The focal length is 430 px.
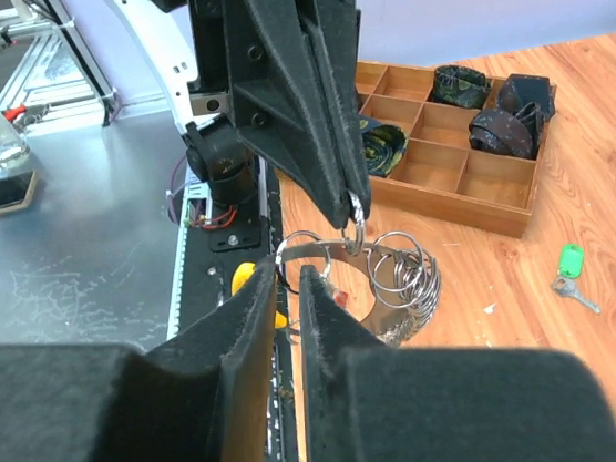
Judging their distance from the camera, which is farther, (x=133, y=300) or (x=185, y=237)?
(x=185, y=237)

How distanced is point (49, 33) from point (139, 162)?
0.662m

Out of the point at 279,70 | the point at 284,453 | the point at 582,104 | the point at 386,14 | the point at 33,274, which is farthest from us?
the point at 386,14

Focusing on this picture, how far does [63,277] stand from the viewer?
23.48 inches

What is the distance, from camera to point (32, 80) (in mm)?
958

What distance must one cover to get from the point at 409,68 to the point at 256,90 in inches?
23.16

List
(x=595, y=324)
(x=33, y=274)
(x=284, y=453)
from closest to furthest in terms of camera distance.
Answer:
(x=284, y=453) < (x=595, y=324) < (x=33, y=274)

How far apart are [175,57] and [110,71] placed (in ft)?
1.252

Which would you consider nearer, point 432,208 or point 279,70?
point 279,70

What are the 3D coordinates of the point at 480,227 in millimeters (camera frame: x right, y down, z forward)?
(218, -4, 544)

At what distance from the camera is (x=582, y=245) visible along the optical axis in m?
0.512

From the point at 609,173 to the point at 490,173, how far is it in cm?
15.8

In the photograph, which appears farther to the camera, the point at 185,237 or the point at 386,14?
the point at 386,14

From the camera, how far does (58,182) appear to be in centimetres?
72.4

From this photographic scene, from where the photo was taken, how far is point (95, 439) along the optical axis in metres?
0.035

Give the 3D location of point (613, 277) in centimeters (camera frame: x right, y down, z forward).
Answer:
(34.3, 5.2, 48.2)

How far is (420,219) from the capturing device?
0.570m

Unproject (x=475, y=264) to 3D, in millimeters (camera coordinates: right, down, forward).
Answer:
(201, 40, 518)

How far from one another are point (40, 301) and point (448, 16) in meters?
0.803

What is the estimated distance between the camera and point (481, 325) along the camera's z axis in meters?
0.473

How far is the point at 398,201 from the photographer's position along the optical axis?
22.54 inches

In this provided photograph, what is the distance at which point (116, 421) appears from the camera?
0.124 ft

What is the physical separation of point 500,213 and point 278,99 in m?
0.414
